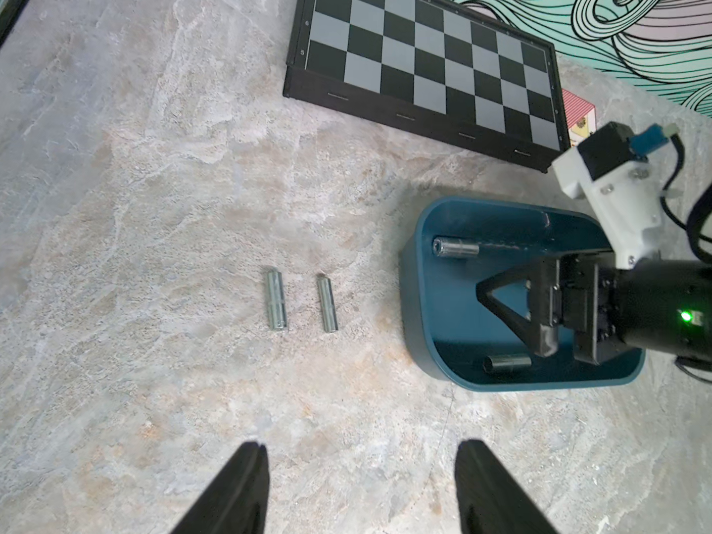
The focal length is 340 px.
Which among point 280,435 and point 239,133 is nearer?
point 280,435

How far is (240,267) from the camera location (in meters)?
0.30

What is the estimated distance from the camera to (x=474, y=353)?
0.34 meters

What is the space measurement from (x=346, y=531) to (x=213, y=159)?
1.061 feet

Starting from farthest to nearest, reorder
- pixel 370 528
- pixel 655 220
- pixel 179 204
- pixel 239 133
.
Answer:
1. pixel 239 133
2. pixel 179 204
3. pixel 370 528
4. pixel 655 220

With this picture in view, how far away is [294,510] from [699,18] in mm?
812

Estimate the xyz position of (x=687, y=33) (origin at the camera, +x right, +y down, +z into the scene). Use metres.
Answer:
(0.523, -0.345, 0.518)

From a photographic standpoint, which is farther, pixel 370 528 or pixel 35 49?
pixel 35 49

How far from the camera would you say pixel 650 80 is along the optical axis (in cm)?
58.4

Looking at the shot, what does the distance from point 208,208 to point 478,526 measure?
0.30 meters

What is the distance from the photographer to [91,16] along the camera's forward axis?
33.4cm

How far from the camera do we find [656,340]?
0.21 metres

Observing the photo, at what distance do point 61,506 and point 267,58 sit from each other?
0.41 meters

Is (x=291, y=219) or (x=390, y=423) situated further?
(x=291, y=219)

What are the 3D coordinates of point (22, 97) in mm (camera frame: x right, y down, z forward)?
(-285, -136, 295)

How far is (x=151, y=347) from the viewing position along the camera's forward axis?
0.27 metres

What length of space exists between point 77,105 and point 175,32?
121 millimetres

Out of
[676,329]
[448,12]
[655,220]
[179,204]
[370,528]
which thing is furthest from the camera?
[448,12]

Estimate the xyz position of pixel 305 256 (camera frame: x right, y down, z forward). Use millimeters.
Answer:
(-48, -9, 323)

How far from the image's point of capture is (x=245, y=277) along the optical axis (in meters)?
0.30

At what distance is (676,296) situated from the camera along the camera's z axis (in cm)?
20.3

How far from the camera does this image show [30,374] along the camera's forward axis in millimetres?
244

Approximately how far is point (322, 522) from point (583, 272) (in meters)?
0.26
